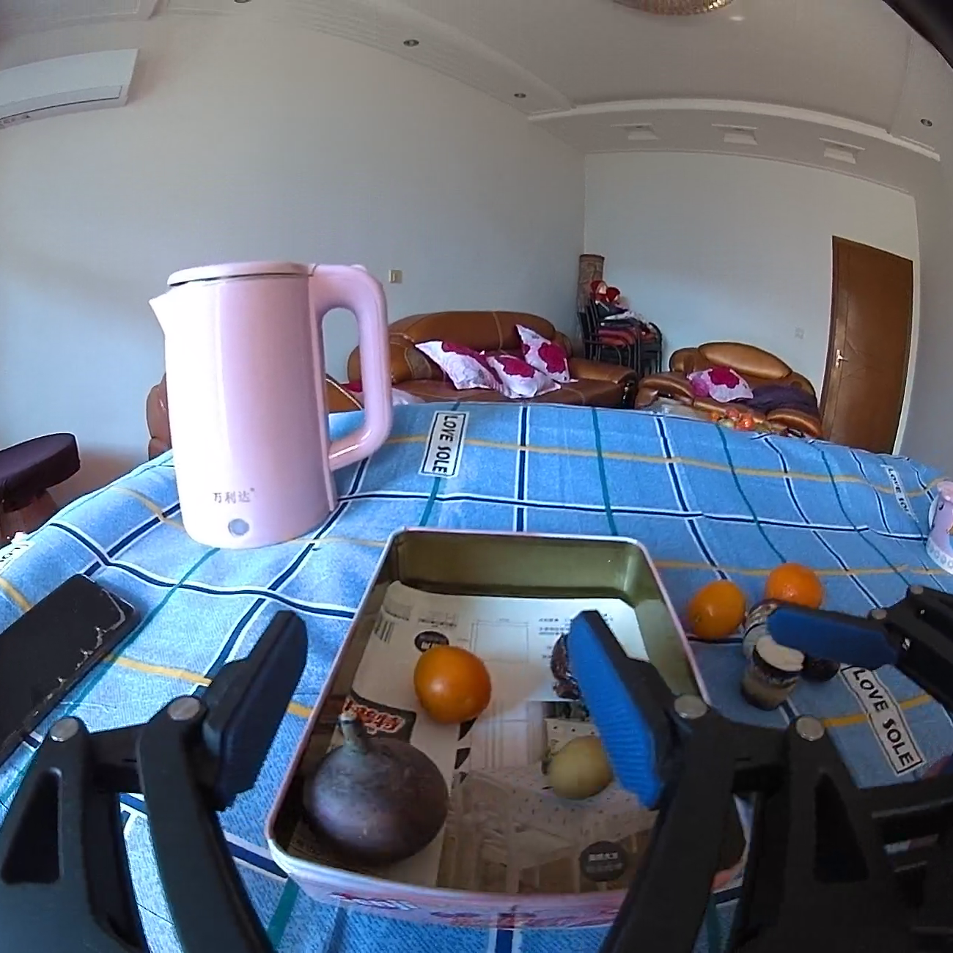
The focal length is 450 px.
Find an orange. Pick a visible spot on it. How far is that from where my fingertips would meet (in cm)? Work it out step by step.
Where the fingertips would meet: pixel (435, 618), depth ≈ 13.1 cm
Orange: pixel (453, 684), depth ≈ 17.8 cm
Ahead = object depth − fingertip depth = 17.8 − 13.1 = 4.7 cm
Right of the fingertips ≈ 0.8 cm
Down from the fingertips ≈ 4.2 cm
Total distance = √(ahead² + right² + down²) = √(4.7² + 0.8² + 4.2²) = 6.4 cm
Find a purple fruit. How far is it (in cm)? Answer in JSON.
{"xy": [376, 803], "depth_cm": 11.2}
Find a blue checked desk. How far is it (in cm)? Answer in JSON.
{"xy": [596, 477], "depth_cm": 40.3}
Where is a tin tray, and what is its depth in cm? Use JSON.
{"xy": [655, 591], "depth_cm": 21.0}
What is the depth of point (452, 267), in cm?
287.5
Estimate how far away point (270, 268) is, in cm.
26.9
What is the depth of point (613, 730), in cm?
8.5
